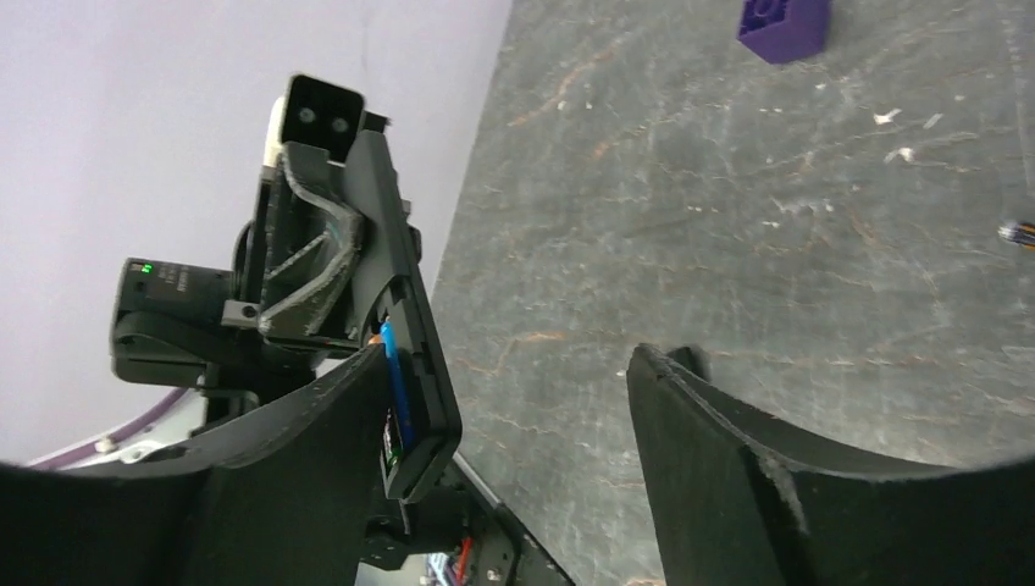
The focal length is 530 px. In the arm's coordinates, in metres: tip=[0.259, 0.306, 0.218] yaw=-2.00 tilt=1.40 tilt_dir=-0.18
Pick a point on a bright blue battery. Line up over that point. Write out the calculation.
Bright blue battery: pixel (404, 421)
Spot straight below the gripper: (855, 417)
Offset right in the picture ~ -0.008 m
Offset up in the picture ~ -0.020 m
Picture right, in the arm's axes = (cos(yaw), sin(yaw)) = (cos(-2.00), sin(-2.00)) = (-0.416, -0.909)
Picture up, in the arm's axes = (-sin(yaw), cos(yaw)) = (0.909, -0.416)
Move = offset right * picture right + offset up * picture up = -0.008 * (-0.416, -0.909) + (-0.020) * (0.909, -0.416) = (-0.015, 0.016) m
Target = tip + move = (0.259, 0.306) + (-0.015, 0.016) = (0.244, 0.322) m
Length of the move = sqrt((-0.015)**2 + 0.016**2) = 0.022 m
Lined up to begin with (within 0.02 m)? 0.022 >= 0.02, so no
